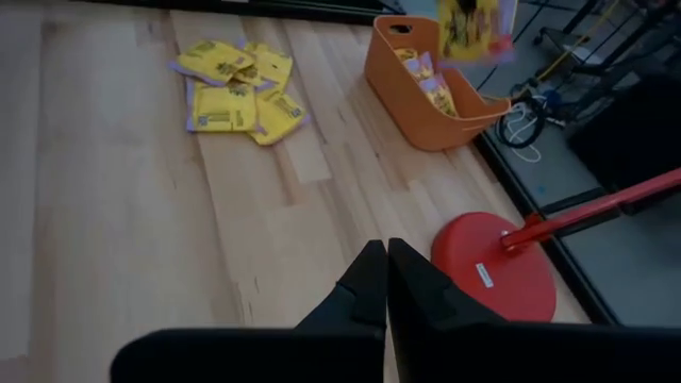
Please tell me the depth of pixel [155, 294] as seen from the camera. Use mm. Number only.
278
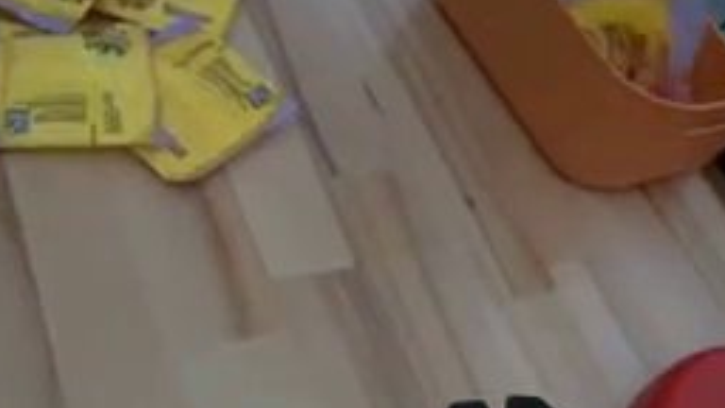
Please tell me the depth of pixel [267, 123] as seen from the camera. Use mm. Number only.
440
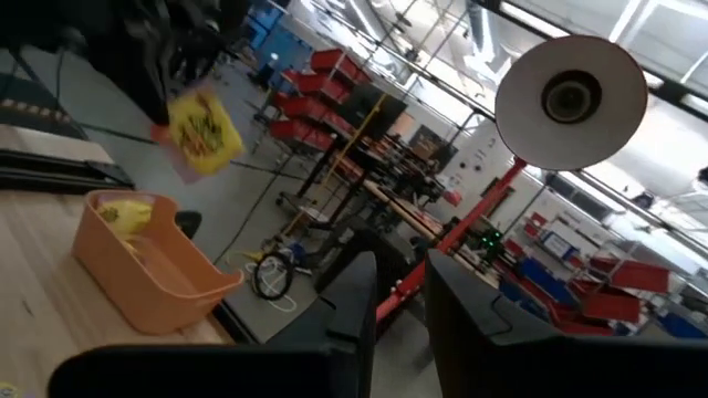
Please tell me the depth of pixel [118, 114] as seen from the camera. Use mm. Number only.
3053
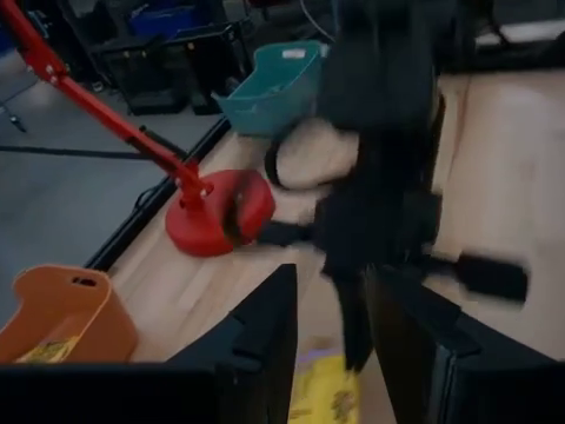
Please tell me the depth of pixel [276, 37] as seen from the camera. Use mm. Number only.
3343
